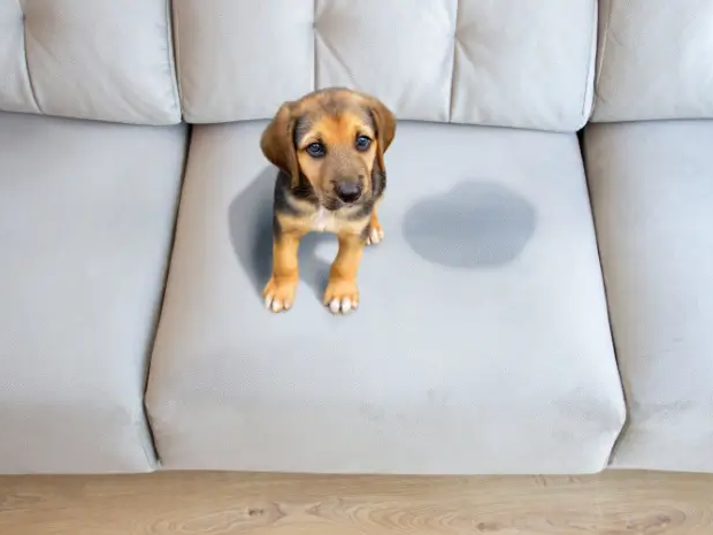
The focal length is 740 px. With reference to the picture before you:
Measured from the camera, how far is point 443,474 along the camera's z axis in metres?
1.49

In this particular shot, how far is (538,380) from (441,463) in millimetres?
257

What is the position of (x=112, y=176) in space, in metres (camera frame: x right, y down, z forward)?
(-0.48, -0.18, 1.47)

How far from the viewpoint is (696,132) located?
153 cm

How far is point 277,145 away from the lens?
44.7 inches

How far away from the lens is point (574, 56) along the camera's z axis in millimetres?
1439

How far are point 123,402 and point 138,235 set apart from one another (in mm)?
332

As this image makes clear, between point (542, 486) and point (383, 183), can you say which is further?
point (542, 486)

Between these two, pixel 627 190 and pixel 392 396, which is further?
pixel 627 190

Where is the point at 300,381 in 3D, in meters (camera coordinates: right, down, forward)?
(-0.09, 0.19, 1.21)

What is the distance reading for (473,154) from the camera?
150 cm

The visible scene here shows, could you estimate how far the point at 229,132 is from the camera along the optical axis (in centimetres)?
154

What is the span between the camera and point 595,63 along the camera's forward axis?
4.84 ft

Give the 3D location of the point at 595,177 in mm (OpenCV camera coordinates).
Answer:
(490, -184, 1523)

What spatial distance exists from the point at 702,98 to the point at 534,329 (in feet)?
2.10

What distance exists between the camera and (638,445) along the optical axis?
4.27 ft

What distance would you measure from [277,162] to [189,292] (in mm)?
305

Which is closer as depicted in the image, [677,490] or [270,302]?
[270,302]

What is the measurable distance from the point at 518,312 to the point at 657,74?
1.91ft

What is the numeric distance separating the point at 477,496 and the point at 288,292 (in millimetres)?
649

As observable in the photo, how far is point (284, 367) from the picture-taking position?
1.22 m
